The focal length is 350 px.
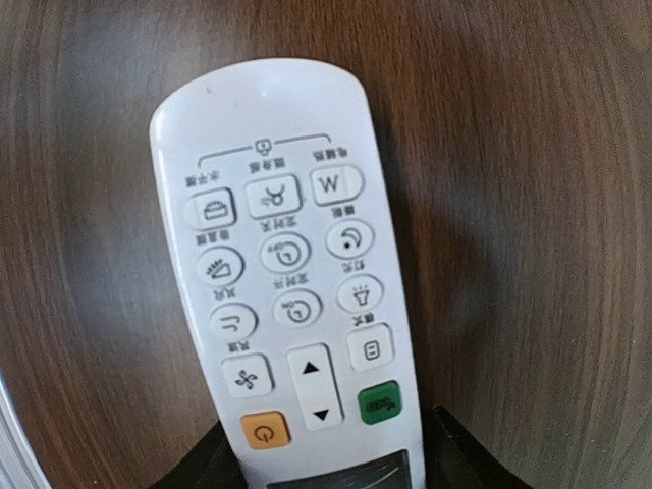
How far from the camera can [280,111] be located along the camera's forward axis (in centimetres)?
6.4

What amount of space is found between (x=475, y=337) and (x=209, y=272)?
7.3 cm

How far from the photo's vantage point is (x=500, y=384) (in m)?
0.093

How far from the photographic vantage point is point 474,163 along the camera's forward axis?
8.6cm

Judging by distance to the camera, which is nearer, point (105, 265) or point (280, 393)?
point (280, 393)

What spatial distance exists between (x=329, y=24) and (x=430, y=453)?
0.122 m

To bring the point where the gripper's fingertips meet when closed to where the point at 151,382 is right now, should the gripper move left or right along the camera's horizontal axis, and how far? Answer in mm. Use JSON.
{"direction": "left", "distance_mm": 58}

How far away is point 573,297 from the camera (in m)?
0.090

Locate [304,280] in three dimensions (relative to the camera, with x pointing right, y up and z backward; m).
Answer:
(-0.005, -0.007, -0.066)

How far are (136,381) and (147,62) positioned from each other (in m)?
0.099

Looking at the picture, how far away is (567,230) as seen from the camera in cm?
8.7

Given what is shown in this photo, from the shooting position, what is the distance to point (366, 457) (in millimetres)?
70

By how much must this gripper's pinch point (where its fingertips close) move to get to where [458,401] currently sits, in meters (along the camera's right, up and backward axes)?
(0.037, 0.006, -0.001)

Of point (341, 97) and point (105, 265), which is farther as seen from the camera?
point (105, 265)

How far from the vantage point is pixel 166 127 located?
62 millimetres

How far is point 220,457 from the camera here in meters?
0.065

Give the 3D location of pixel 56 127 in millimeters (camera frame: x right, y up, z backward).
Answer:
(-90, 38, -84)

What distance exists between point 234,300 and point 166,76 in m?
0.067

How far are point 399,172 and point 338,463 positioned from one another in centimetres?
7.3

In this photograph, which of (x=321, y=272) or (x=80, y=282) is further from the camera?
(x=80, y=282)

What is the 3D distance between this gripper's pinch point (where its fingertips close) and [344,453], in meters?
0.024

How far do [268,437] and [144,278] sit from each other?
0.185 feet

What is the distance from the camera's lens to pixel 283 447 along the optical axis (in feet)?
0.220

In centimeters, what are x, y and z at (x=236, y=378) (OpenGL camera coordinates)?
(-1.9, -2.8, -6.5)

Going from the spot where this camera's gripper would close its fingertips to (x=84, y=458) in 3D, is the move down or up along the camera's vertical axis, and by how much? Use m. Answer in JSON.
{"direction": "down", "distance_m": 0.036}
